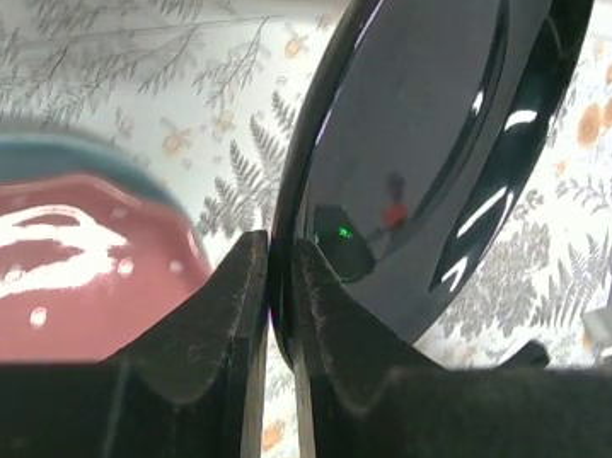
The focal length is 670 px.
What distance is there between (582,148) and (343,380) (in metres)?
0.591

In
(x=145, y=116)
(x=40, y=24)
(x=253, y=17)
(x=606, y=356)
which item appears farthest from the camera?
(x=606, y=356)

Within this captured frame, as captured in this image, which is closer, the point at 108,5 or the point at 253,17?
the point at 108,5

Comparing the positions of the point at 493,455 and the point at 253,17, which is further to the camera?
the point at 253,17

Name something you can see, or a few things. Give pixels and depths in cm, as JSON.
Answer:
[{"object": "plate", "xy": [452, 80], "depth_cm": 18.5}]

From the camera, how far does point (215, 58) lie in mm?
331

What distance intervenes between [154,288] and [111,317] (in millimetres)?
23

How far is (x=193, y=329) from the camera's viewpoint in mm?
91

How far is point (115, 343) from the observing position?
0.317 m

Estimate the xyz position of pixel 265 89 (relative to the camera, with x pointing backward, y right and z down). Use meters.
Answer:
(-0.357, -0.022, -0.076)

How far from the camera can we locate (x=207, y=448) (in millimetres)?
65

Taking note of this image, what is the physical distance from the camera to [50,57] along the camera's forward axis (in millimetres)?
278

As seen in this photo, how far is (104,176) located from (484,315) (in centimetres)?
38.6

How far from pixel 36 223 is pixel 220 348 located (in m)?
0.214

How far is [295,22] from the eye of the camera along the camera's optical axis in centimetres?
35.7

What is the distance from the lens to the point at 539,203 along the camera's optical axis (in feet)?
1.904

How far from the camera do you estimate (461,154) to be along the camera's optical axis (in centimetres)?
20.7

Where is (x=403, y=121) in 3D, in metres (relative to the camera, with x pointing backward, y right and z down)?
(-0.175, 0.025, -0.028)
